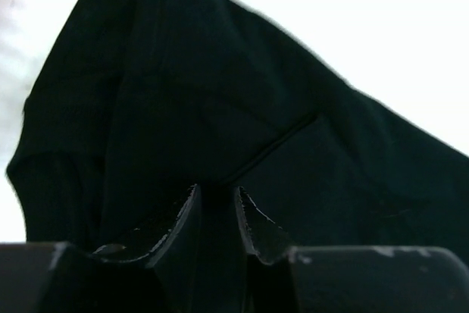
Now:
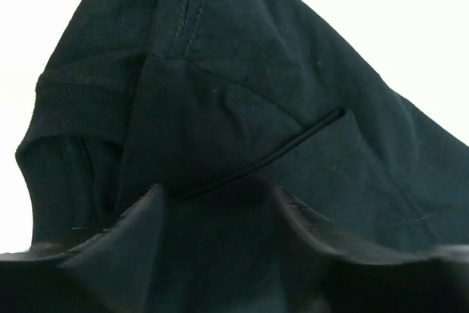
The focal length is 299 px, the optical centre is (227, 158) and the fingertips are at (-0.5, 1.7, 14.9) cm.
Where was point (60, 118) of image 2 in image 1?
[46, 136]
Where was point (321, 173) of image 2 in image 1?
[300, 176]
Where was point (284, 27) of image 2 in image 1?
[251, 42]
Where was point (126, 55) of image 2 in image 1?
[106, 74]
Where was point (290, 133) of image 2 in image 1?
[266, 138]
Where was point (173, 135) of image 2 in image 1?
[154, 146]
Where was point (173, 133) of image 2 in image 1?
[154, 144]
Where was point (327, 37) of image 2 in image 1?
[293, 47]
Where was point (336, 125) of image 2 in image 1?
[309, 129]
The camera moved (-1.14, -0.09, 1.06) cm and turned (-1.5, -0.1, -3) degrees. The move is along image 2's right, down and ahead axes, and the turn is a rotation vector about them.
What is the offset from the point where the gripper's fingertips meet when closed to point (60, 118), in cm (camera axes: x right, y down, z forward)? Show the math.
Match in image 1: (46, 136)
Lens distortion: small
Without the rotation = (46, 136) rotated by (1.5, 0.1, 3) degrees = (48, 119)
Shift in x = 48 − 60 = -12 px
Pixels from centre = 48 − 227 = -179 px
Depth = (focal length × move right − pixels from centre × move ahead) ÷ shift = (299 × (-1.14) − (-179) × 1.06) ÷ (-12) = (-340.86 − (-189.74)) ÷ (-12) = -151.12 ÷ (-12) = 12.6 cm
Right of the camera ≈ -7.2 cm
Down from the camera ≈ -1.7 cm
From the fingertips = (right, down, depth) − fingertips = (-7.2, -1.7, 12.6) − (-0.5, 1.7, 14.9) = (-6.7, -3.4, -2.3) cm
Between the fingers? no
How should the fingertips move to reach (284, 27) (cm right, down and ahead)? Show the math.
Match in image 1: (251, 42)
Lens distortion: small
Without the rotation = (251, 42) rotated by (1.5, 0.1, 3) degrees = (258, 34)
Shift in x = 258 − 284 = -26 px
Pixels from centre = 258 − 227 = 31 px
Depth = (focal length × move right − pixels from centre × move ahead) ÷ shift = (299 × (-1.14) − 31 × 1.06) ÷ (-26) = (-340.86 − 32.86) ÷ (-26) = -373.72 ÷ (-26) = 14.4 cm
Right of the camera = (x − centre x) × depth ÷ focal length = (284 − 227) × 14.4 ÷ 299 = 2.7 cm
Down from the camera = (y − centre y) × depth ÷ focal length = (27 − 158) × 14.4 ÷ 299 = -6.3 cm
From the fingertips = (right, down, depth) − fingertips = (2.7, -6.3, 14.4) − (-0.5, 1.7, 14.9) = (3.2, -8.0, -0.5) cm
Between the fingers? no
